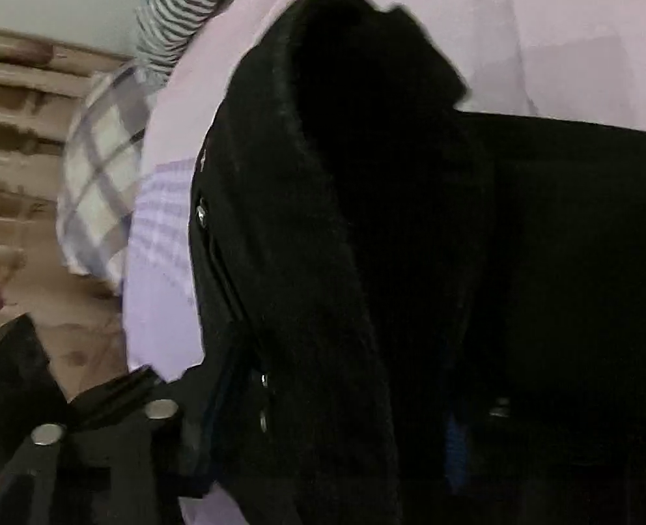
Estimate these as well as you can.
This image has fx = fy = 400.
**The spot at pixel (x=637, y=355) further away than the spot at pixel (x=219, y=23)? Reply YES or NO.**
NO

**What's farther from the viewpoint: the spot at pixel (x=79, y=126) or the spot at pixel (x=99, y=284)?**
the spot at pixel (x=99, y=284)

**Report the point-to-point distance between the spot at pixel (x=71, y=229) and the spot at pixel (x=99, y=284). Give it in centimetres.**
32.8 cm

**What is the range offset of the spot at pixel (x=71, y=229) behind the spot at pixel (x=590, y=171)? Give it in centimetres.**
70.8 cm

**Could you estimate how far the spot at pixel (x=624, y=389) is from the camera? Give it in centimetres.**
6.7 cm

